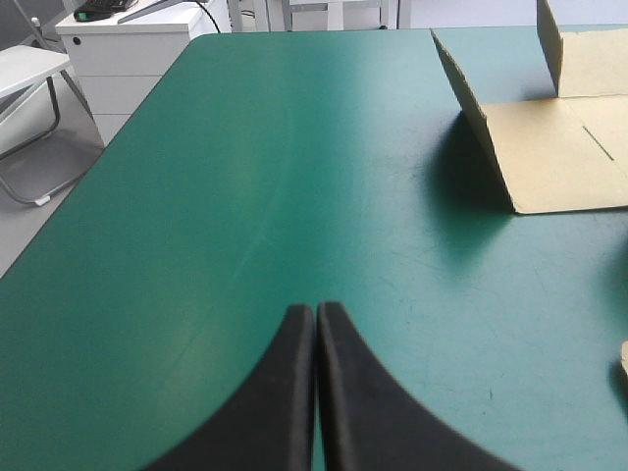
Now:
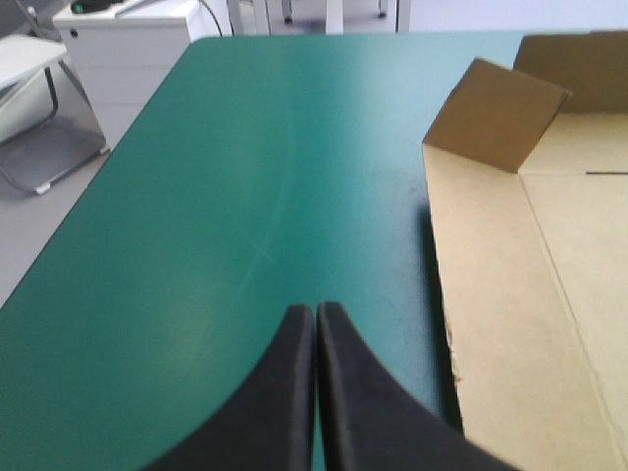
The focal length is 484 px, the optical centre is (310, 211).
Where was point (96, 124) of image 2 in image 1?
[98, 135]
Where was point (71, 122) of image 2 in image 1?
[72, 134]
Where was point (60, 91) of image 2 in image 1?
[62, 102]
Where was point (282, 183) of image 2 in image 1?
[280, 171]
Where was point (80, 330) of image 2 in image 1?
[71, 314]
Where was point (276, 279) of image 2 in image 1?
[273, 262]
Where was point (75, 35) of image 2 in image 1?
[77, 43]
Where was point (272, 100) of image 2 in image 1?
[271, 93]
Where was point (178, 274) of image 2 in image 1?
[172, 258]
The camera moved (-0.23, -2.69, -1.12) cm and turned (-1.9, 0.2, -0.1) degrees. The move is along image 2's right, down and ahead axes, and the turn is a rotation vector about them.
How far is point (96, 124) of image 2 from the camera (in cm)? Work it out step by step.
Same point in image 1: (98, 135)
Lens distortion: small
Corrected for the turn = (98, 135) rotated by (1.9, -0.2, 0.1) degrees = (95, 118)
Disparity in y = 118 − 124 = -6 px, too small to triangulate
Estimated depth ≈ 226.6 cm
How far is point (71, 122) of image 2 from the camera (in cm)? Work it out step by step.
Same point in image 1: (72, 134)
Lens distortion: small
Corrected for the turn = (72, 134) rotated by (1.9, -0.2, 0.1) degrees = (69, 117)
Disparity in y = 117 − 122 = -5 px, too small to triangulate
Estimated depth ≈ 229.4 cm
